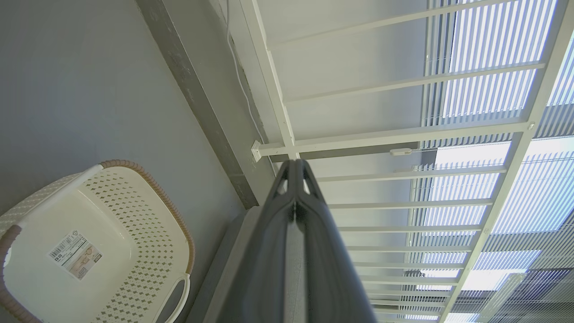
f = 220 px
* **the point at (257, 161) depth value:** 98 cm
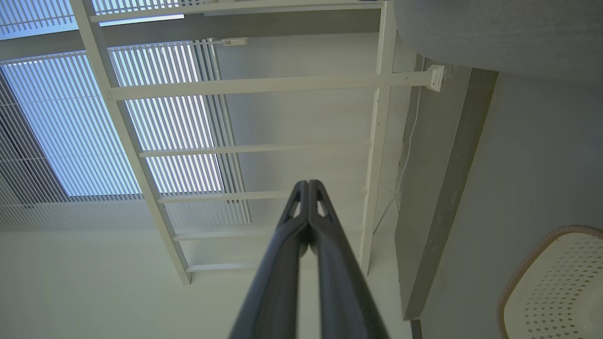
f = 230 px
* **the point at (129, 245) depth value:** 109 cm
